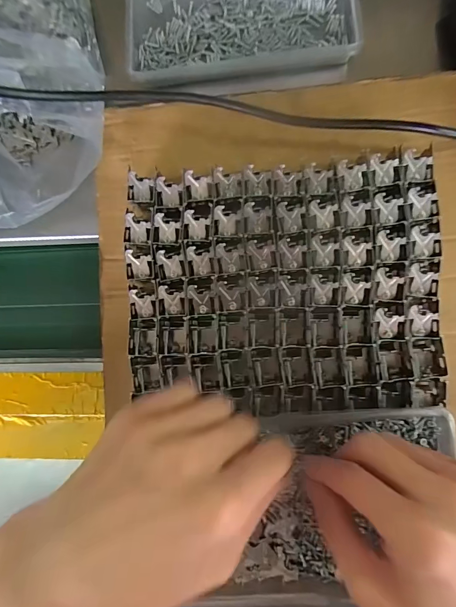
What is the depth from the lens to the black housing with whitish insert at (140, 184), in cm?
27.2
